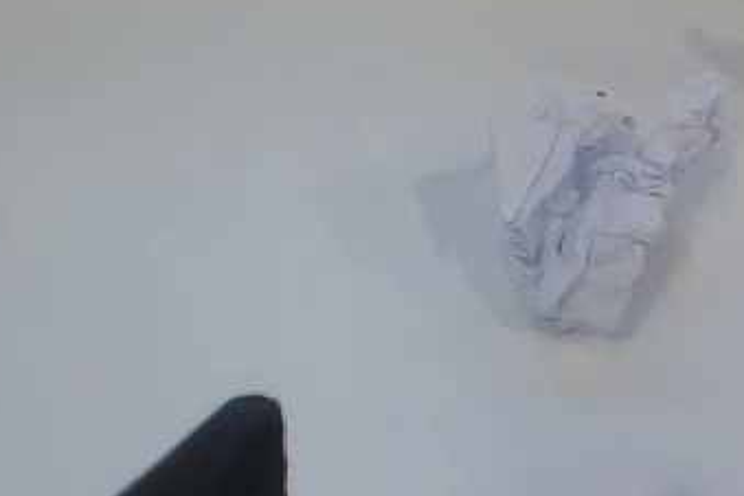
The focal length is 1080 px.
1. left or right for the waste paper located at <598, 203>
(a) right
(b) left
a
2. Along the approach axis only, how far from the fingertips to the waste paper located at <598, 203>?
(a) 24.8 cm
(b) 12.2 cm
a
